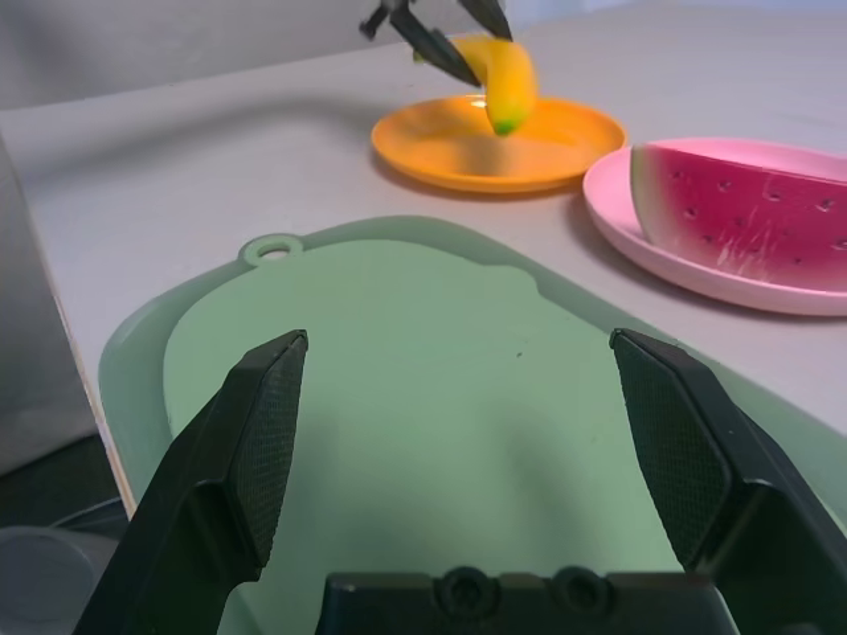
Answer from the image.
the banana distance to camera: 0.367 m
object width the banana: 0.038 m
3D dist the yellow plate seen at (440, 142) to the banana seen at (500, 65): 0.101 m
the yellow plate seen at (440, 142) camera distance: 0.456 m
